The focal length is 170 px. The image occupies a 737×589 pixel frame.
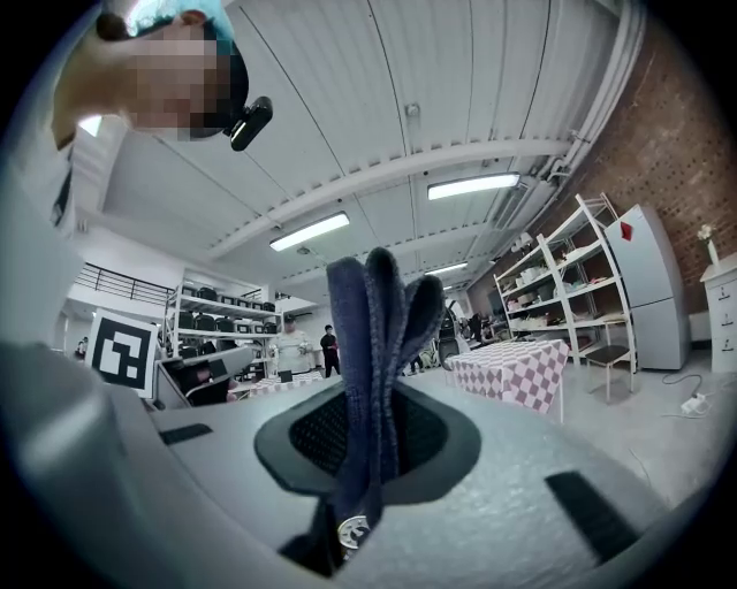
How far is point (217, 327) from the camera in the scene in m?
2.034

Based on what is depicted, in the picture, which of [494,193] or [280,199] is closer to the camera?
[280,199]

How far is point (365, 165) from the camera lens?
172.6cm

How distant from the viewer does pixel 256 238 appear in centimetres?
254.5

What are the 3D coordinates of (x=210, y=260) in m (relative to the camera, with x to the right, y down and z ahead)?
(-2.898, -0.527, 2.460)

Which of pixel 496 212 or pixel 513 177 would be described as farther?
pixel 496 212

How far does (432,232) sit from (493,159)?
71.78 inches

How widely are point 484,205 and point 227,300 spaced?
15.445ft

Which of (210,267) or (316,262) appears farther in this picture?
(316,262)

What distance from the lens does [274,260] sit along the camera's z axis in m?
3.336

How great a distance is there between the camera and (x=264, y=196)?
5.949 feet

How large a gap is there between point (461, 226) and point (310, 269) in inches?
140.06

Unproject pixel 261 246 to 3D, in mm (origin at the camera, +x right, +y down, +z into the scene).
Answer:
(-1954, -776, 2791)

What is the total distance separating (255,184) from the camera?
1.619m

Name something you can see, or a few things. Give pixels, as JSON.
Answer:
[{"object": "cloth", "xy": [375, 345]}]

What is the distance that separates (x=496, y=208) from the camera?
106.38 inches

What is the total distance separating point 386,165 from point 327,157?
653mm

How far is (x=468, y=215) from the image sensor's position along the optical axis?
290.0 cm
